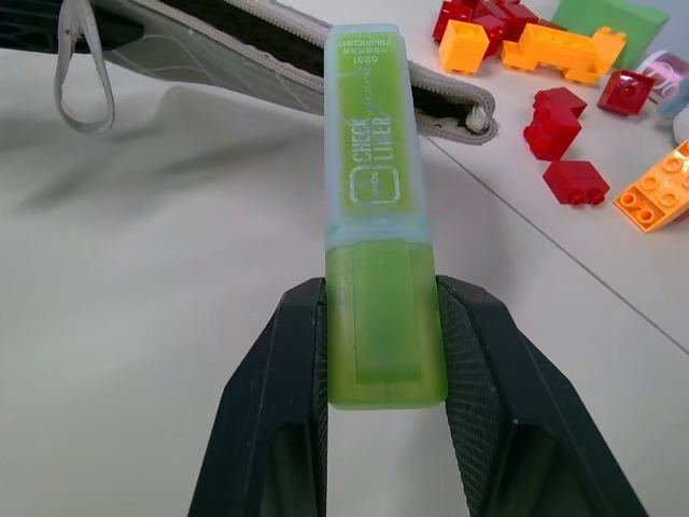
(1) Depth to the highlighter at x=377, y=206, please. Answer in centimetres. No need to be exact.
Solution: approximately 10cm
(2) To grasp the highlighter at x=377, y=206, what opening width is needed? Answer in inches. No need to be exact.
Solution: approximately 1in
